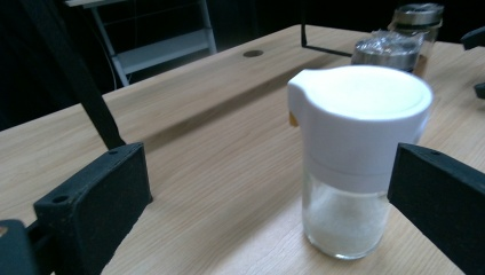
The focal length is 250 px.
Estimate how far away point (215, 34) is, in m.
2.055
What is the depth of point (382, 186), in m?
0.130
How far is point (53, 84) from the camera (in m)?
1.722
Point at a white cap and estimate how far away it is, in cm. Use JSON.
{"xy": [359, 105], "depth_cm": 11.4}
